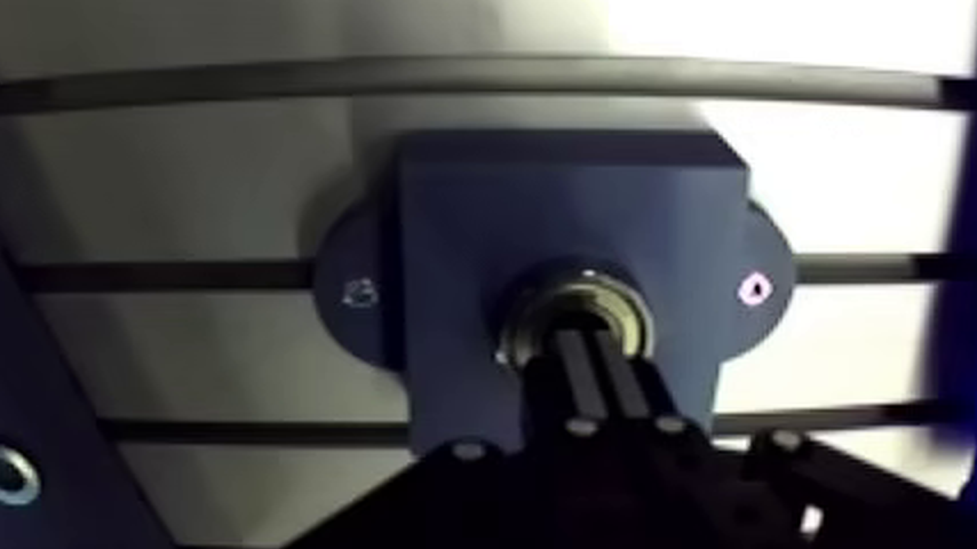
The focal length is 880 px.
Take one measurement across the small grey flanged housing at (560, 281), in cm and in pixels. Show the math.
Real size ≈ 11.7 cm
Edge pixels: (317, 300), (792, 263)
Size in pixels = sqrt((792 - 317)^2 + (300 - 263)^2) = 476 px
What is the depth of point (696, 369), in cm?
19.9
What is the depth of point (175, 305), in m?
0.223
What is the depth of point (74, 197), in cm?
20.9
